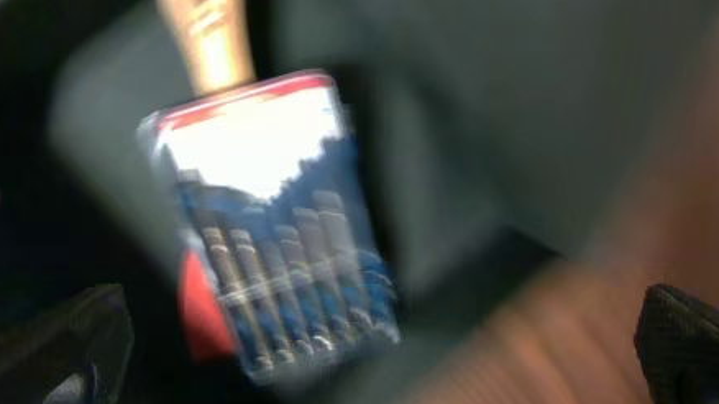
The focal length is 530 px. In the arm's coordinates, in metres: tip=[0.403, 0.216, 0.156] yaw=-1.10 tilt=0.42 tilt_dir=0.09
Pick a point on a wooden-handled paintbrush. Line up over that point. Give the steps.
Wooden-handled paintbrush: at (261, 219)
Going straight down, the gripper lands at: (327, 202)
Error right in the picture ≈ -0.028 m
Error up in the picture ≈ -0.006 m
Picture right, in the arm's axes = (cos(yaw), sin(yaw)) = (cos(-1.10), sin(-1.10)) = (0.454, -0.891)
Picture up, in the arm's axes = (-sin(yaw), cos(yaw)) = (0.891, 0.454)
Move = error right × picture right + error up × picture up = -0.028 × (0.454, -0.891) + (-0.006) × (0.891, 0.454) = (-0.018, 0.022) m
Goal = tip + move = (0.403, 0.216) + (-0.018, 0.022) = (0.385, 0.238) m
Distance to move = √((-0.018)² + 0.022²) = 0.028 m
Lined up to begin with (within 0.02 m)? 0.028 ≥ 0.02, so no
